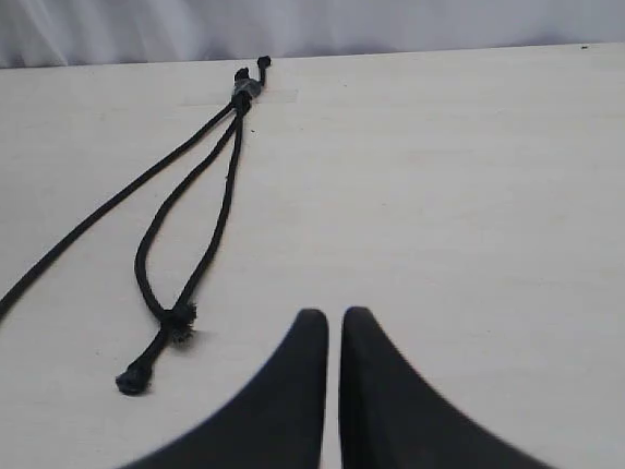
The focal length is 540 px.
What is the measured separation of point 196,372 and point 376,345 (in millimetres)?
258

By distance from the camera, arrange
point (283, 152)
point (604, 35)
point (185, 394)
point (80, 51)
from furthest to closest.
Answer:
point (80, 51) > point (604, 35) > point (283, 152) > point (185, 394)

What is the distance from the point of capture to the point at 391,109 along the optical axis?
0.561 metres

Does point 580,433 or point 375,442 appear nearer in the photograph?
point 375,442

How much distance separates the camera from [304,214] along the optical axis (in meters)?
0.442

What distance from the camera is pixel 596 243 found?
37.8 cm

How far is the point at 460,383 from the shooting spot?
305 millimetres

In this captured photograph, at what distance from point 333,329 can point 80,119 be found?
0.598 meters

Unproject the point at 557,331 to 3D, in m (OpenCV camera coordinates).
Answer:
(0.148, 0.058, 0.325)

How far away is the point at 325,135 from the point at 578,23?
13.29 inches

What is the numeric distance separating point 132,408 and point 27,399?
0.226 ft

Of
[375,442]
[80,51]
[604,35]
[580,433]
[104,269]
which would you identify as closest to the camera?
[375,442]

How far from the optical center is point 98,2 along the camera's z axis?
692 millimetres

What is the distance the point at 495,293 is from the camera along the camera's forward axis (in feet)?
1.156

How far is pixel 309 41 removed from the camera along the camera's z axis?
26.99 inches

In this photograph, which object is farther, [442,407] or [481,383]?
[481,383]

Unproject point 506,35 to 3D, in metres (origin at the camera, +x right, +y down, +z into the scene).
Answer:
(0.232, -0.238, 0.640)

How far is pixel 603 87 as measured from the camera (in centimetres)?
54.4

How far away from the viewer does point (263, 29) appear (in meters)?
0.683

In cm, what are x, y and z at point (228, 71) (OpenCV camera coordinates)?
(-10.8, -20.9, 68.8)

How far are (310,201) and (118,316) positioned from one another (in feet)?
0.575

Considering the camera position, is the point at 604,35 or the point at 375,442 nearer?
the point at 375,442

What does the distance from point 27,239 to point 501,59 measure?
1.737 ft
